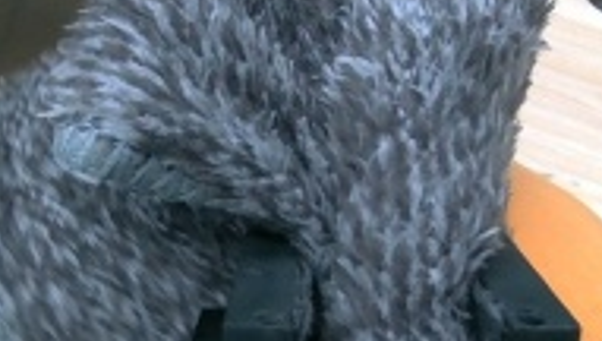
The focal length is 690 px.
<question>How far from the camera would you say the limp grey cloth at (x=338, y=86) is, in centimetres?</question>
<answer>8.9 centimetres</answer>
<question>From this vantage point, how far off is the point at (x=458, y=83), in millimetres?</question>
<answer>88 millimetres</answer>
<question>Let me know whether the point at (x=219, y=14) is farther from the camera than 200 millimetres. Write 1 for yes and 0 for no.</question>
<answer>0</answer>
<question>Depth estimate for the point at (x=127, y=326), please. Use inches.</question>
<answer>3.7 inches</answer>
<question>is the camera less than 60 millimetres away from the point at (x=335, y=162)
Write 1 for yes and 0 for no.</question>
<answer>0</answer>
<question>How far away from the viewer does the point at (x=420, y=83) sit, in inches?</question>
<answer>3.4 inches</answer>
